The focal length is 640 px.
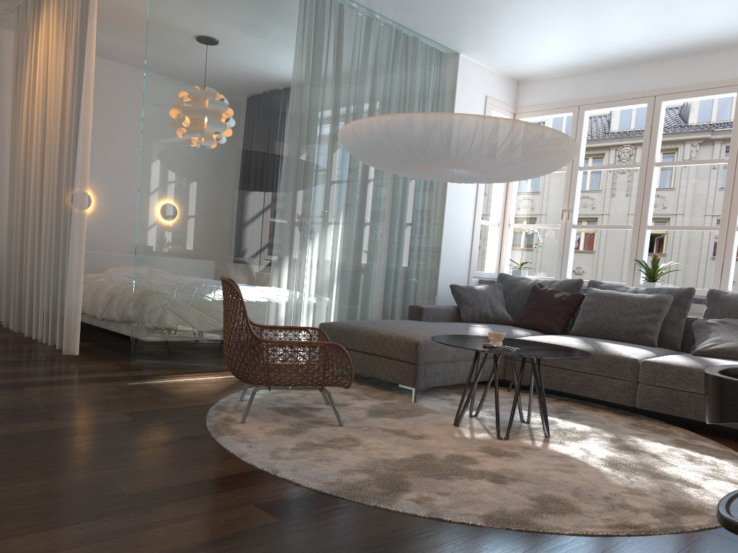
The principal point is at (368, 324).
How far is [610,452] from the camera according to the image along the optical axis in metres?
3.17

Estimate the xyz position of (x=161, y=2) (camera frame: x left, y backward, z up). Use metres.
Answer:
(1.22, -3.73, 1.89)

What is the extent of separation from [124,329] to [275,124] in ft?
6.42

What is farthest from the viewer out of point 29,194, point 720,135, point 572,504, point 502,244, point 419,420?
point 720,135

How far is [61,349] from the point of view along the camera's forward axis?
4.63 metres

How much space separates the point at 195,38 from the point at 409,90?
1.96 m

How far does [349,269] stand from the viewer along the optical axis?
5.04 meters

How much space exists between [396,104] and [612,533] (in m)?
3.98

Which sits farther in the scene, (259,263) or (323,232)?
(323,232)

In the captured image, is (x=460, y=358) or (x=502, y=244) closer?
(x=460, y=358)

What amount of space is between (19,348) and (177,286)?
1.71m

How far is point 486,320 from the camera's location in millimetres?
5387

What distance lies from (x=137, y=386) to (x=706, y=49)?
16.4ft

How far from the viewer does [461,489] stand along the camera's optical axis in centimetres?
245

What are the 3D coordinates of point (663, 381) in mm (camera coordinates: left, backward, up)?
(-1781, -3856, -344)

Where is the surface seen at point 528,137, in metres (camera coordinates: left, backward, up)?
(-0.84, -3.34, 0.98)

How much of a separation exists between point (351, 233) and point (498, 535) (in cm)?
331

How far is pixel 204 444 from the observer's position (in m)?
2.77

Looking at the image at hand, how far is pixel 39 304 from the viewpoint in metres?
4.87

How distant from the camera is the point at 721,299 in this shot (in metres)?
4.46

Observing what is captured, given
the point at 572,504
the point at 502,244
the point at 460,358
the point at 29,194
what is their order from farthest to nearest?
the point at 502,244 > the point at 29,194 > the point at 460,358 > the point at 572,504

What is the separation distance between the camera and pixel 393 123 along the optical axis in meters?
3.37

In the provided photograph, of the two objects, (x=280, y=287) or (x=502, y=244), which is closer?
(x=280, y=287)
